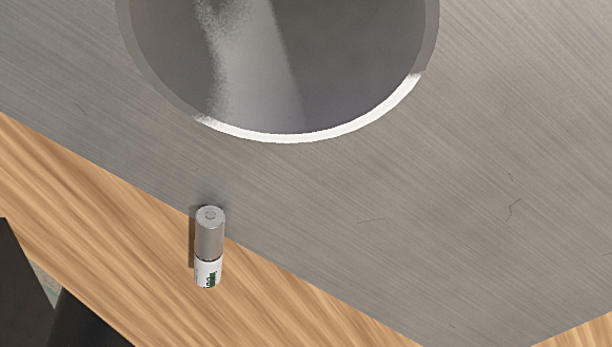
Seen from the camera, the battery located at (208, 246) lies at a depth of 0.34 metres.
Judging by eye, the mug located at (282, 11) is 0.21 metres from the camera.
The spot at (159, 240) is farther from the camera than the spot at (133, 126) by 0.06 metres.
Relative to the camera, the spot at (567, 52) sits at a depth of 0.26 metres.
The spot at (225, 128) is at a depth of 0.17 metres.
Judging by eye, the spot at (436, 153) is 0.30 metres from the camera.
In camera coordinates, the spot at (467, 241) has a depth of 0.35 metres.
